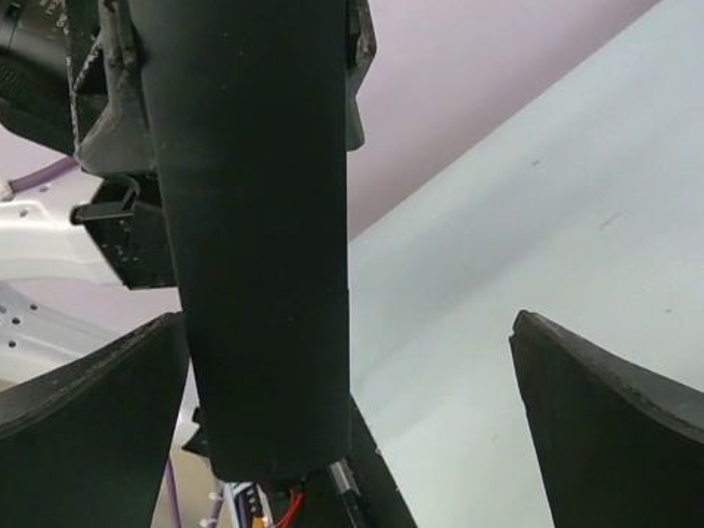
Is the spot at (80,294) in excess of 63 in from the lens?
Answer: no
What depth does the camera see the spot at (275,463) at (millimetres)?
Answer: 137 mm
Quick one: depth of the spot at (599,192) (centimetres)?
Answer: 59.9 cm
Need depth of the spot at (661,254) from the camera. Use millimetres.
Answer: 514 mm
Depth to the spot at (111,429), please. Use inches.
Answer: 4.1 in
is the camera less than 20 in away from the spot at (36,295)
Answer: no
